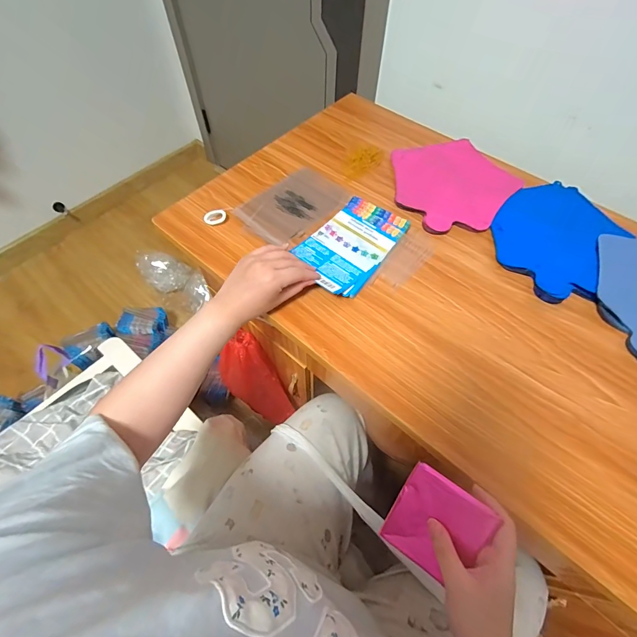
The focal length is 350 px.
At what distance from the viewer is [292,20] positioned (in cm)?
102.5

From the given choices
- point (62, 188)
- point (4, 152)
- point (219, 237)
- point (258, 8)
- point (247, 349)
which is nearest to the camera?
point (219, 237)

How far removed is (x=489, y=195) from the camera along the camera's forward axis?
2.069 ft

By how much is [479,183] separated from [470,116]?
28.99 inches

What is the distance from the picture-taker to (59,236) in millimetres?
1650

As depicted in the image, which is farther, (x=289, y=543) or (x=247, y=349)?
(x=247, y=349)

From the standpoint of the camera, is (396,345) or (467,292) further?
(467,292)

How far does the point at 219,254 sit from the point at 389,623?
615 millimetres

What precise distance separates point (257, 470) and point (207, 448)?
5.85 inches

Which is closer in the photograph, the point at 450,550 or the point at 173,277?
the point at 450,550

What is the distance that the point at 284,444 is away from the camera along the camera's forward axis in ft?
2.092

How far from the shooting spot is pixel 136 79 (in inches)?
65.77

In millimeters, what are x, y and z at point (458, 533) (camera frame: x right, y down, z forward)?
(145, 223, 362)

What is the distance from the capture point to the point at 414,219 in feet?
1.999

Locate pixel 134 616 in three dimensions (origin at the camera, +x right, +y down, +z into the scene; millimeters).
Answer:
(-107, 174, 203)

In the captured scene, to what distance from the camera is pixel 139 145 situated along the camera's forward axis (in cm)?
184.0

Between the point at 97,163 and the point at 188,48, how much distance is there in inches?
27.32

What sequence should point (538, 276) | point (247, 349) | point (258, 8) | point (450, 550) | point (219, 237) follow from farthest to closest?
point (258, 8)
point (247, 349)
point (219, 237)
point (538, 276)
point (450, 550)

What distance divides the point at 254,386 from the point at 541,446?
0.616m

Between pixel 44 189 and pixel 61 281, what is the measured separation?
41.2cm

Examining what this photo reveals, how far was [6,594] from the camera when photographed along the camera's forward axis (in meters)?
0.184

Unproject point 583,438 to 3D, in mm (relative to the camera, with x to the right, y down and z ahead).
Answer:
(326, 148, 430)

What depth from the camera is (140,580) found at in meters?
0.227
